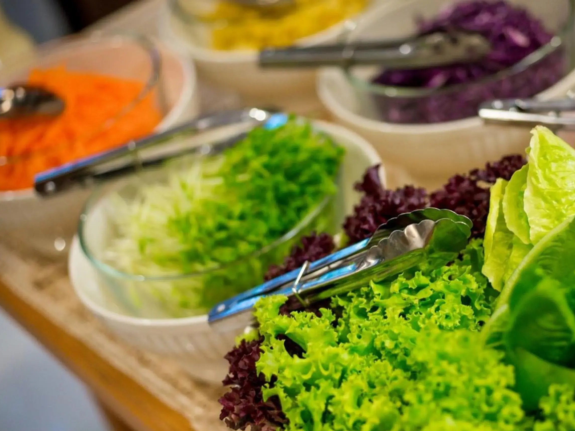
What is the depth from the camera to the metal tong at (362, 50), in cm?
132.2
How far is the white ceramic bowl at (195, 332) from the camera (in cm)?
120.1
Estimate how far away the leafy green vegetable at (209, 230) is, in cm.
122.0
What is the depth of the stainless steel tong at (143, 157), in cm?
130.5
